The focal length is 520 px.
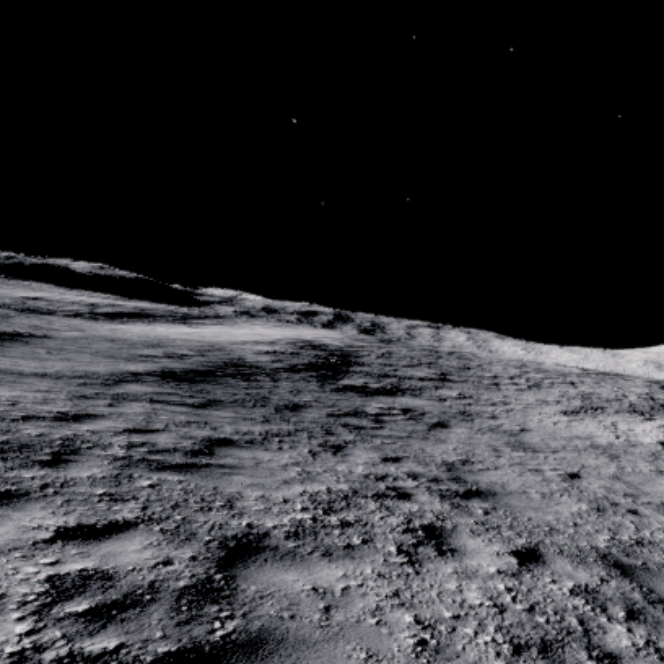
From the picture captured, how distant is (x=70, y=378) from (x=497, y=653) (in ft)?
36.3

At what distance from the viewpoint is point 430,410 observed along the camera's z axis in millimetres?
16050

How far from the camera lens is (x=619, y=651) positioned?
3330mm

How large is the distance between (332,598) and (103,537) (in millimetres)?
1830

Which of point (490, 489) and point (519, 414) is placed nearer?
point (490, 489)

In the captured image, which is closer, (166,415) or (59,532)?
(59,532)

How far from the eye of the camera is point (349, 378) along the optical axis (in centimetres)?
1995

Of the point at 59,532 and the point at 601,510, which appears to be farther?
the point at 601,510

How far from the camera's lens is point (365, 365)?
24.0 m

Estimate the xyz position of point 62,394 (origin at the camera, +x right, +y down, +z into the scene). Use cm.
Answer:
(-490, 125, 1009)

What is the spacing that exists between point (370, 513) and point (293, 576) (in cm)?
209

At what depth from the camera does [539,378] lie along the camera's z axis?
1179 inches

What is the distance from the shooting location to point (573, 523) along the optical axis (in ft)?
22.2

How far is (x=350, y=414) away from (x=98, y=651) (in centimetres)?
1114

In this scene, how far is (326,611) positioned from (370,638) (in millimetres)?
397

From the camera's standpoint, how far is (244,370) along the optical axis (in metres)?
18.2

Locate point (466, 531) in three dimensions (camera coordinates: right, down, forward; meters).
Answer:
(1.55, 2.31, 5.61)

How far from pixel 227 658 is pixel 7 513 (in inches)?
98.1

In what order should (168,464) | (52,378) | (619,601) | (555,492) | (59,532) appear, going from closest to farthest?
(59,532) → (619,601) → (168,464) → (555,492) → (52,378)

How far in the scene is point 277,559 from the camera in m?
4.12

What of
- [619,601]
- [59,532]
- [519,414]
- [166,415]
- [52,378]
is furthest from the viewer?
[519,414]

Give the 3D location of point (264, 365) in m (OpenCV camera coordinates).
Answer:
(-2.43, 1.39, 19.80)

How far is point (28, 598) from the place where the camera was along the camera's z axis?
9.93 ft
